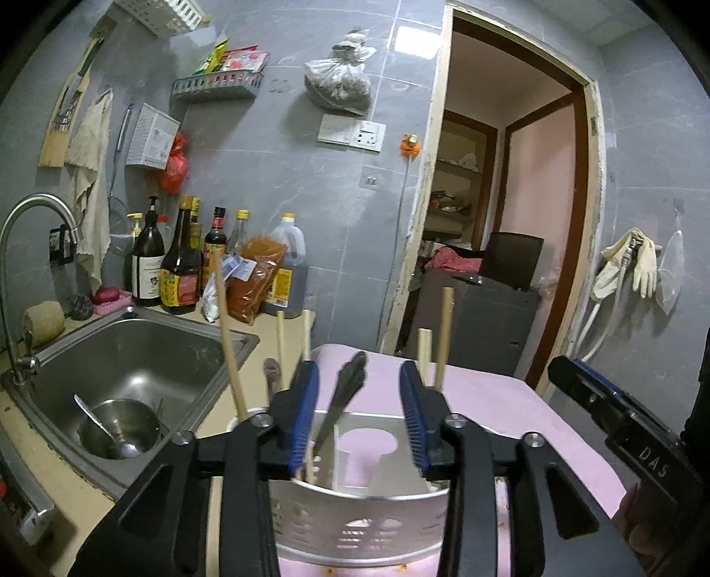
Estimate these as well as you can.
Work out how far the point at <280, 258> is from the point at <184, 156>. In mm, please.
About 485 mm
How far off is the point at <285, 116> from whoever took this picture? In mm, please.
About 613 mm
What depth would a depth sensor at the camera report for the point at <304, 225>? In mm, please.
About 697 mm
If you stretched a string from the point at <259, 134> straight to the point at <304, 225>, how long would it be? In mm, please.
About 303 mm
